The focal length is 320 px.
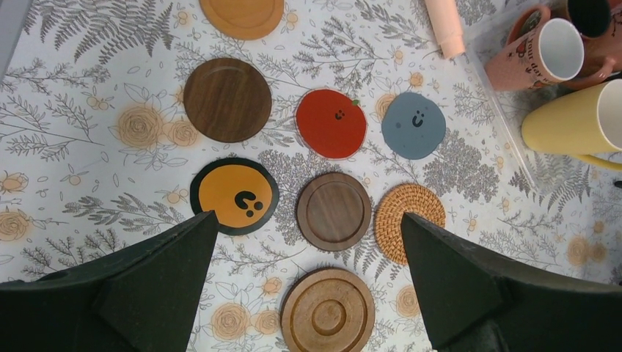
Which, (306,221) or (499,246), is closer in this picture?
(306,221)

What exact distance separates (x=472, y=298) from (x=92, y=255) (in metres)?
0.333

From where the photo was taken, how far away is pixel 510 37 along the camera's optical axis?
399 mm

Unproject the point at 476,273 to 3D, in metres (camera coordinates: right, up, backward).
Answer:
(0.043, -0.024, -0.082)

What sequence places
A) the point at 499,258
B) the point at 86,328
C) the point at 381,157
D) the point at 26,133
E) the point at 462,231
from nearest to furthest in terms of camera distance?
the point at 86,328 < the point at 499,258 < the point at 26,133 < the point at 381,157 < the point at 462,231

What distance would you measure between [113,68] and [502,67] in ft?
1.453

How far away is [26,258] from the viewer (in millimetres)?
284

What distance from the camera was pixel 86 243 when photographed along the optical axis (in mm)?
297

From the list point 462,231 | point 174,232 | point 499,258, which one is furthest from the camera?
point 462,231

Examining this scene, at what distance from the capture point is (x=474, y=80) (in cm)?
42.4

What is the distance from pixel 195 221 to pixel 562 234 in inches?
21.15

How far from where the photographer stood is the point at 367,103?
14.93 inches

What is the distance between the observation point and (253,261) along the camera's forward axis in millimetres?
339

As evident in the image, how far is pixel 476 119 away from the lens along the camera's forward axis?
0.422 metres

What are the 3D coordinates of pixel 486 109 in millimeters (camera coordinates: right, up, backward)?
(238, 95, -427)

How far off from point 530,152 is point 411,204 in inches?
8.32

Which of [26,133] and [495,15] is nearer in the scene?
[26,133]

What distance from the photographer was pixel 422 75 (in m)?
0.401

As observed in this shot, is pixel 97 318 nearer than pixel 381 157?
Yes

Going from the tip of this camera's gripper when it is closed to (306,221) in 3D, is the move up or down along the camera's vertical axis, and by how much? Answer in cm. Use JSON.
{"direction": "down", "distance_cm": 2.7}

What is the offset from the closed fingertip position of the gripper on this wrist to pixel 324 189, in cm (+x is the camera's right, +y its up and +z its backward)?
(1.6, 0.7, -20.7)

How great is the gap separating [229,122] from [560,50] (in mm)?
385

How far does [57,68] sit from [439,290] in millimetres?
369

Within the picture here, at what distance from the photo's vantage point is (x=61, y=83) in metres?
0.295

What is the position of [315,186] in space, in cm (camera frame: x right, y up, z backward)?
(0.4, -0.8, -35.3)

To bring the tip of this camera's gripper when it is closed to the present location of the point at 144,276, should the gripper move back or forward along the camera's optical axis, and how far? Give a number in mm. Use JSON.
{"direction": "back", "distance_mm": 64}

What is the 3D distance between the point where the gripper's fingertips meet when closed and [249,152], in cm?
20.7
